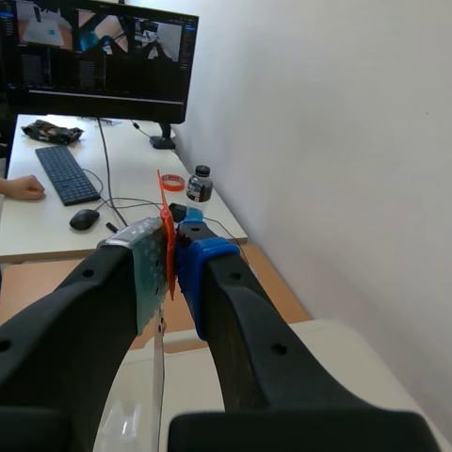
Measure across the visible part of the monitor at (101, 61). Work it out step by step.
True size ≈ 59.7 cm
Endpoints: (0, 44), (190, 77)
Apparent size = √((190 − 0)² + (77 − 44)²) = 193 px
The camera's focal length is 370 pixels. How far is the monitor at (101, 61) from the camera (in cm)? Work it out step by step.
Distance from the camera = focal length × true size ÷ apparent size = 370 × 59.7 ÷ 193 = 114.5 cm
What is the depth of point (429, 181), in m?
0.60
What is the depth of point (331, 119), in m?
0.81
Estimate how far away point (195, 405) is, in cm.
44.5
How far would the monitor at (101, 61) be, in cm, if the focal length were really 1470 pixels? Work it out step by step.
Distance from the camera = focal length × true size ÷ apparent size = 1470 × 59.7 ÷ 193 = 454.7 cm
